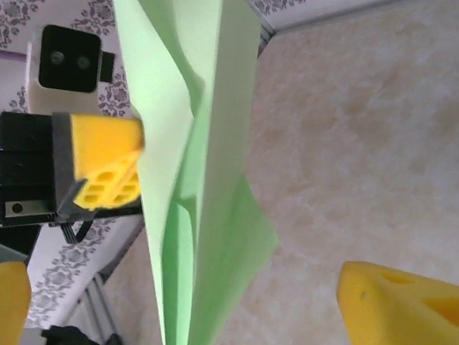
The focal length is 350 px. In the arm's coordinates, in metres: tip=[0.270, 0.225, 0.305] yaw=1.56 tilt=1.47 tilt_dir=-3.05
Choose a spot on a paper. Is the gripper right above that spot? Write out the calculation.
Paper: at (206, 91)
Spot straight below the gripper: below the picture
Gap right in the picture ≈ 0.025 m
Gap up in the picture ≈ 0.060 m
Picture right, in the arm's axes = (cos(yaw), sin(yaw)) = (cos(1.56), sin(1.56)) = (0.011, 1.000)
Picture up, in the arm's axes = (-sin(yaw), cos(yaw)) = (-1.000, 0.011)
Move = gap right × picture right + gap up × picture up = 0.025 × (0.011, 1.000) + 0.060 × (-1.000, 0.011) = (-0.060, 0.026) m
New position = tip + move = (0.270, 0.225) + (-0.060, 0.026) = (0.210, 0.251) m
Length of the move = √((-0.060)² + 0.026²) = 0.065 m
Lined up (within 0.02 m)? 0.065 ≥ 0.02, so no
